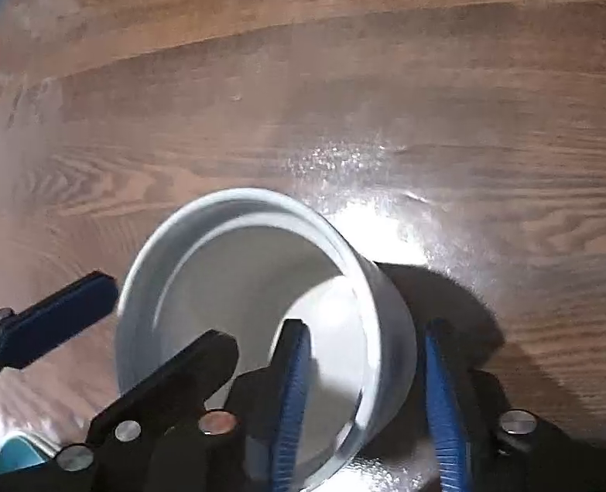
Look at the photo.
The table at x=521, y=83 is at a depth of 16 centimeters.
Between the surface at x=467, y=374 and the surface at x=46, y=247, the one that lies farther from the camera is the surface at x=46, y=247.
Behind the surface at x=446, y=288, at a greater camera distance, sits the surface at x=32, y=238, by 12 centimeters.
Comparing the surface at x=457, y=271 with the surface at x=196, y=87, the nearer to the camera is the surface at x=457, y=271.
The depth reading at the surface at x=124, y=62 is 27 centimeters.
